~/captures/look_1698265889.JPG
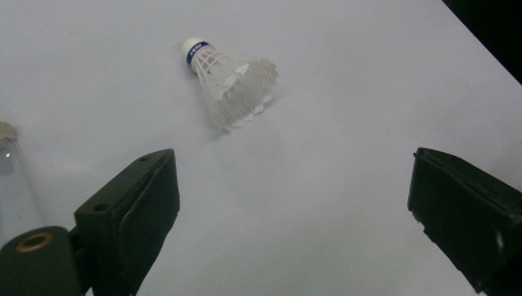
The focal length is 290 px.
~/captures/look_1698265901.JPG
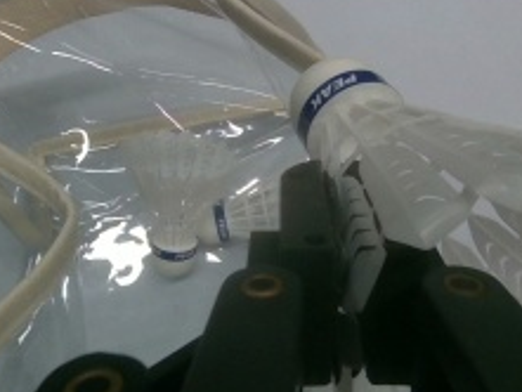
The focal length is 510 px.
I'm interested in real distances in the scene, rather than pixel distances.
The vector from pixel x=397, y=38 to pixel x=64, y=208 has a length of 303 mm.
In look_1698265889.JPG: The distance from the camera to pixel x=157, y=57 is 244 mm.
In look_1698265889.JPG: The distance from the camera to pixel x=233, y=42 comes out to 272 mm.
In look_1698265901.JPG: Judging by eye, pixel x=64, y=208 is 174 mm from the camera.
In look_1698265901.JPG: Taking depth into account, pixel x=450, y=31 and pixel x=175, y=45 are 218 mm apart.
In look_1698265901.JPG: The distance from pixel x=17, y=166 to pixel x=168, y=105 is 169 mm.
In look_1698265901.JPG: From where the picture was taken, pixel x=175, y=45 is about 351 mm away.
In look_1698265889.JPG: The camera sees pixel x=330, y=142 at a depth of 261 mm.
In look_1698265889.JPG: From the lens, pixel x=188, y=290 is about 188 mm away.
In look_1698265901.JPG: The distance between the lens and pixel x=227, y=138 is 340 mm.
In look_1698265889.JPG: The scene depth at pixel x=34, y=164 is 191 mm.
